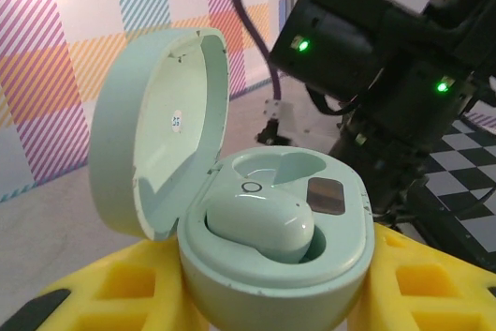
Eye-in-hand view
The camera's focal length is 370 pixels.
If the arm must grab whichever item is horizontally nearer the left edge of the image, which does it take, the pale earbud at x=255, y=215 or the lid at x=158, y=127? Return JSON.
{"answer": "the lid"}
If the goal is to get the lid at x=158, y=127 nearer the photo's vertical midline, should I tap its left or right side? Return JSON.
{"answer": "left"}
